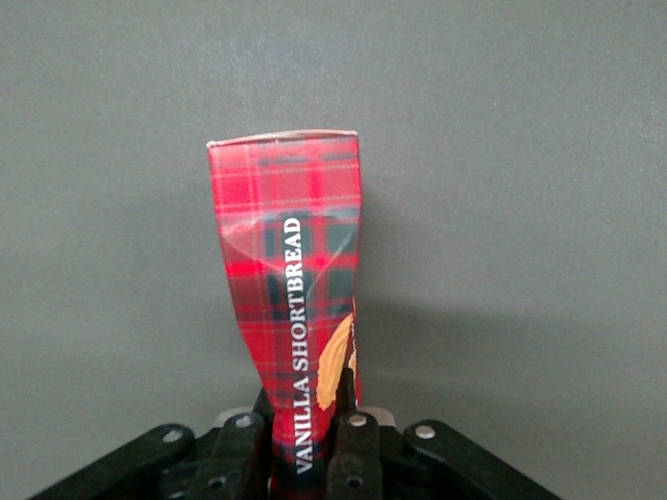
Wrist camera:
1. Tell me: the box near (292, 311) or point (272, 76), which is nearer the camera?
The box near (292, 311)
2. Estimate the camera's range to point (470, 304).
21.7 cm
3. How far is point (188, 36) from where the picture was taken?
20.1 cm
